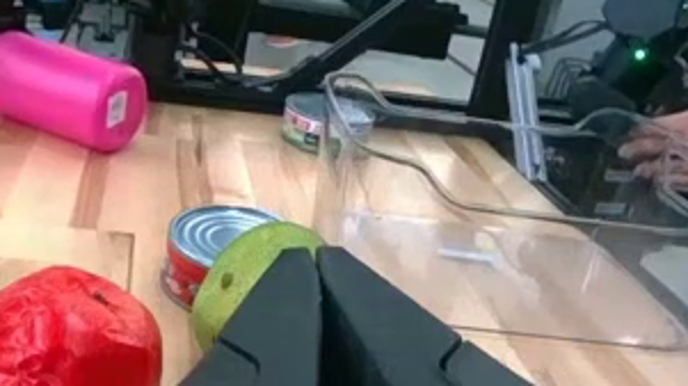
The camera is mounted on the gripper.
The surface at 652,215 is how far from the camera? 0.595 m
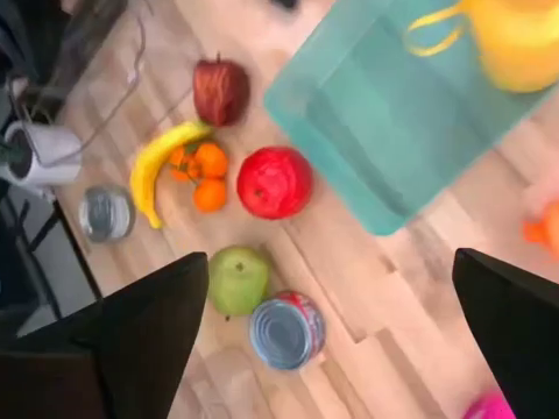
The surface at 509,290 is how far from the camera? 0.080 m
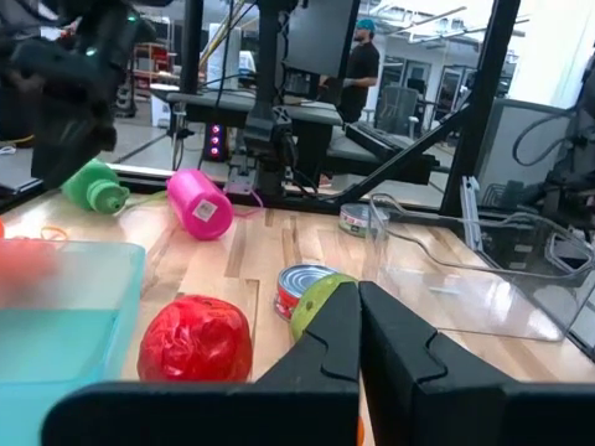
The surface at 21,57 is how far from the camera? 0.339 m
